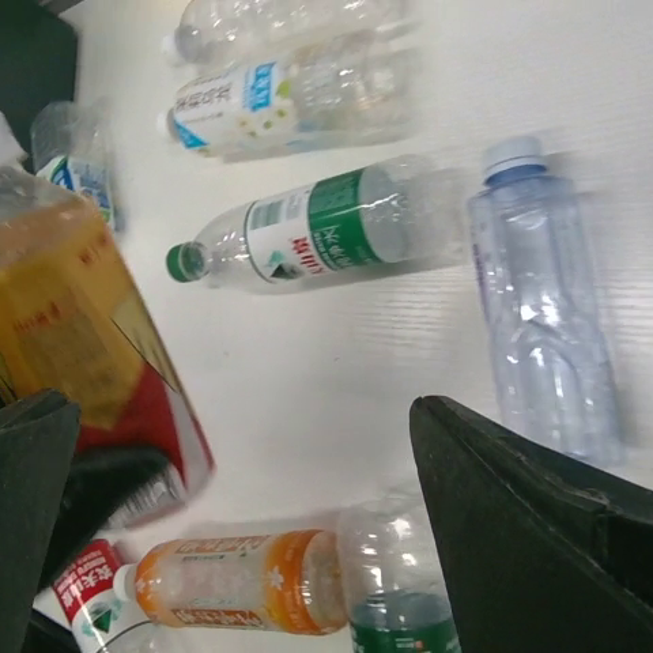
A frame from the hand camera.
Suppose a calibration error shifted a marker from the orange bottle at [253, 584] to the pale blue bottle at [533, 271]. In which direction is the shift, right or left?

right

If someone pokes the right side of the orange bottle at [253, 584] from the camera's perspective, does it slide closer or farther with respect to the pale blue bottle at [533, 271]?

farther

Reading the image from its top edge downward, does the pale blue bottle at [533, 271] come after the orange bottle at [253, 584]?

no

